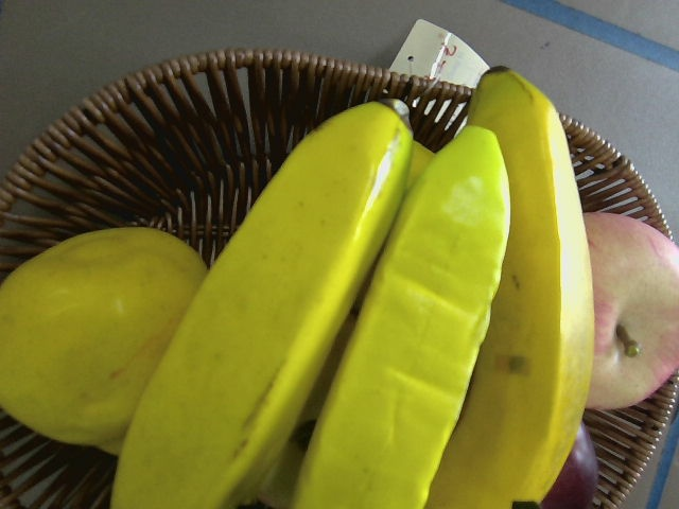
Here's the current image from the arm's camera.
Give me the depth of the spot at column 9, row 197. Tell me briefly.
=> That's 16.3 centimeters.
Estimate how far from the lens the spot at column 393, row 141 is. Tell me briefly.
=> Roughly 13.6 centimeters from the viewpoint.
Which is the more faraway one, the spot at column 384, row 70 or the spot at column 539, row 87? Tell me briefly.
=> That's the spot at column 539, row 87.
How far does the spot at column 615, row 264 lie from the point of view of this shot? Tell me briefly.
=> It's about 18.1 centimeters away.
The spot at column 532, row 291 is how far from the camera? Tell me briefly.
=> I'd estimate 15.4 centimeters.
